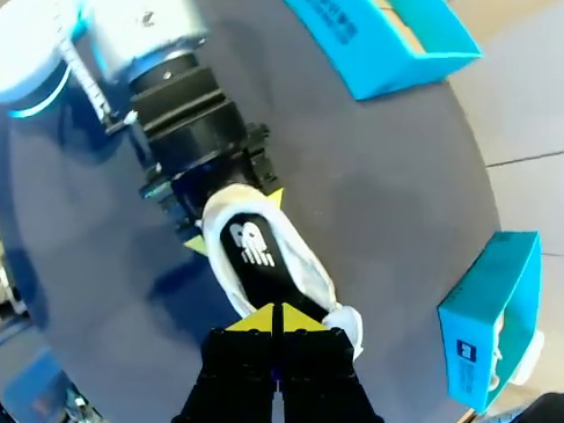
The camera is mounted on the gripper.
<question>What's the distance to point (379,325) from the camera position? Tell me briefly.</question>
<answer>Approximately 34.5 cm.</answer>
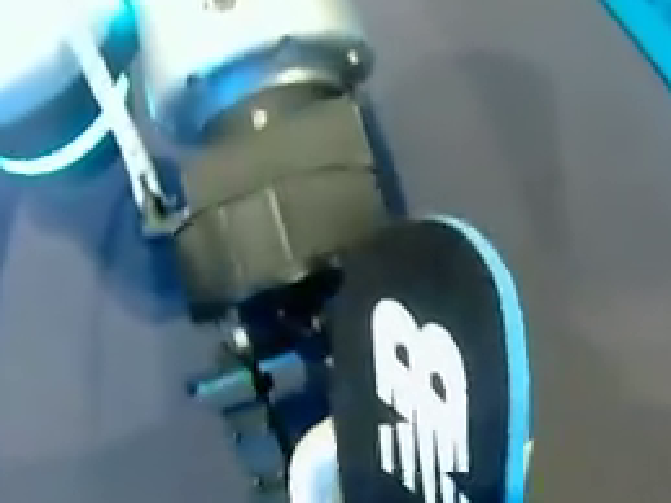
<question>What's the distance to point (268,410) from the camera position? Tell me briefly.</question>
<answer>Approximately 21.7 cm.</answer>
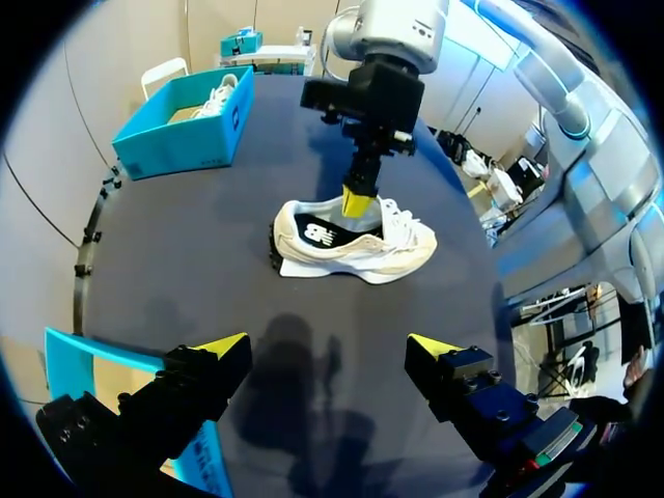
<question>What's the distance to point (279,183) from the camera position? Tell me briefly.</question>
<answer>Approximately 43.5 cm.</answer>
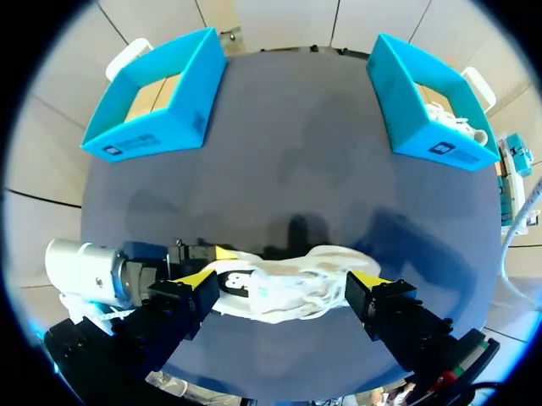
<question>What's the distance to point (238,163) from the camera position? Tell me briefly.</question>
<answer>Approximately 32.8 cm.</answer>
